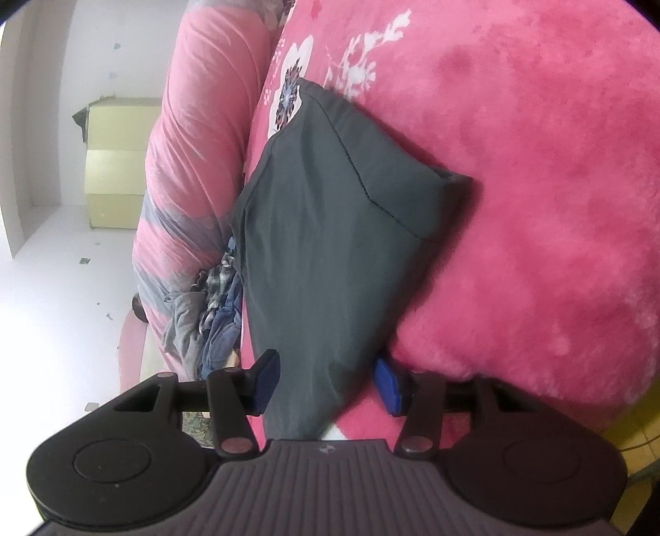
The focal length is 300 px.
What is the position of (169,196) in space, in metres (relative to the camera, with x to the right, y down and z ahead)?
(-0.398, -0.217, 0.684)

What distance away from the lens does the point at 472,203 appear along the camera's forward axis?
89 millimetres

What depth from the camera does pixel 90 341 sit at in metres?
1.303

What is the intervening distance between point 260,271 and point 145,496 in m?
0.264

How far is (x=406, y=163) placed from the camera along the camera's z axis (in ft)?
0.343

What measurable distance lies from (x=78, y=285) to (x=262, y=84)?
5.921ft

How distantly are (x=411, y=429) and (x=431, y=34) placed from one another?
161 mm

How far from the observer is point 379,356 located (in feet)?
0.450

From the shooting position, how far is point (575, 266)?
58 millimetres

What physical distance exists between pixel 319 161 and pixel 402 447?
0.170m

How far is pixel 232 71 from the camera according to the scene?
0.572 m

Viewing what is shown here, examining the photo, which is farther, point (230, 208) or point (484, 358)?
point (230, 208)

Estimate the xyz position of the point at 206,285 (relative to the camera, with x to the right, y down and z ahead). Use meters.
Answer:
(-0.344, 0.007, 0.829)

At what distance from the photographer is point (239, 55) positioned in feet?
1.817

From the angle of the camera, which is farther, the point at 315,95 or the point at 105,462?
the point at 315,95

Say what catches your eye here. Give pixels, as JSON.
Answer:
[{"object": "dark grey shirt", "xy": [330, 247]}]

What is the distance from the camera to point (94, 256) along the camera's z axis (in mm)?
1776
